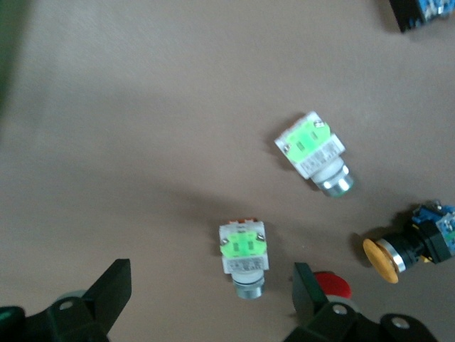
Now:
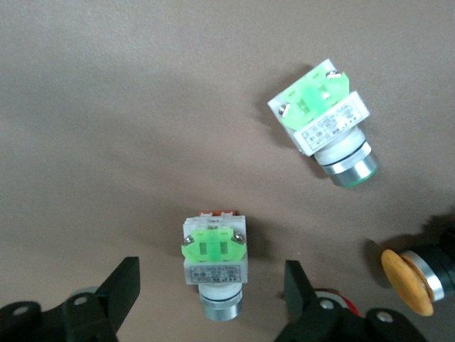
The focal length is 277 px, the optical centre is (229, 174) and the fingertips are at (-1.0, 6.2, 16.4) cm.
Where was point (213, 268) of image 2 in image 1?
[244, 260]
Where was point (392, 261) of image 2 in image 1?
[369, 247]
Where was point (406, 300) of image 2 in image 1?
[381, 274]
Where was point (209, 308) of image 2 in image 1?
[240, 289]
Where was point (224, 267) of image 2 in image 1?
[251, 259]
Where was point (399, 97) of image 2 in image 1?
[366, 131]
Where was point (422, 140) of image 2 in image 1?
[385, 159]
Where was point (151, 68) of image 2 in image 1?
[191, 114]
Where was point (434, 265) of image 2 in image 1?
[397, 247]
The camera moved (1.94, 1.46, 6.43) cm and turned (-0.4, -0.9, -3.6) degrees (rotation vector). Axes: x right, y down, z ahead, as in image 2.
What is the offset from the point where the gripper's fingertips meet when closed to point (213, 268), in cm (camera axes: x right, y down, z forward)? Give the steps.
Same point in image 1: (244, 260)
Lens distortion: small
With the camera's turn undone = (244, 260) rotated by (0.4, 0.9, 3.6) degrees = (243, 259)
Parallax in x = 243 - 213 = 30 px
Pixels from centre = 243 - 229 = 14 px
Depth = (focal length × move right - pixels from centre × move ahead) / parallax = (277 × 1.94 - 14 × 6.43) / 30 = (537.38 - 90.02) / 30 = 447.36 / 30 = 14.9 cm
Right of the camera = (x - centre x) × depth / focal length = (213 - 229) × 14.9 / 277 = -0.9 cm
Down from the camera = (y - centre y) × depth / focal length = (268 - 174) × 14.9 / 277 = 5.1 cm
From the fingertips = (right, down, depth) - fingertips = (-0.9, 5.1, 14.9) - (-1.0, 6.2, 16.4) = (0.1, -1.1, -1.5) cm
If I closed now, would that point be between the fingertips? maybe
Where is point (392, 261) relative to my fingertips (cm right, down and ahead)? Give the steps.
Same point in image 1: (369, 247)
Lens distortion: small
With the camera's turn undone = (369, 247) rotated by (0.4, 0.9, 3.6) degrees = (369, 254)
Parallax in x = 369 - 392 = -23 px
Pixels from centre = 369 - 229 = 140 px
Depth = (focal length × move right - pixels from centre × move ahead) / parallax = (277 × 1.94 - 140 × 6.43) / (-23) = (537.38 - 900.2) / (-23) = -362.82 / (-23) = 15.8 cm
Right of the camera ≈ 9.4 cm
Down from the camera ≈ 5.1 cm
From the fingertips = (right, down, depth) - fingertips = (9.4, 5.1, 15.8) - (-1.0, 6.2, 16.4) = (10.4, -1.1, -0.6) cm
If I closed now, would that point be between the fingertips? no
